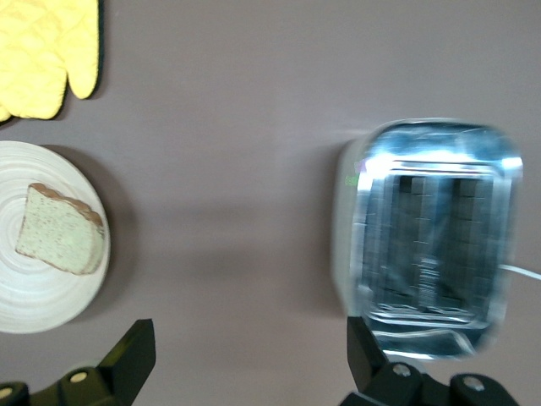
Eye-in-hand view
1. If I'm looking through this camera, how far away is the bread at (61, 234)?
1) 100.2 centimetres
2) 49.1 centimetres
2
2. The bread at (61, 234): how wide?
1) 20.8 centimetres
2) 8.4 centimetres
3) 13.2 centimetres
3
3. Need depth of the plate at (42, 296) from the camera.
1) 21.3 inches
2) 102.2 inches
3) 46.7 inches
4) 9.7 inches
1
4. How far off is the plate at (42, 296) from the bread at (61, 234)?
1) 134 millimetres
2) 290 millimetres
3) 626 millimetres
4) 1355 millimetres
1
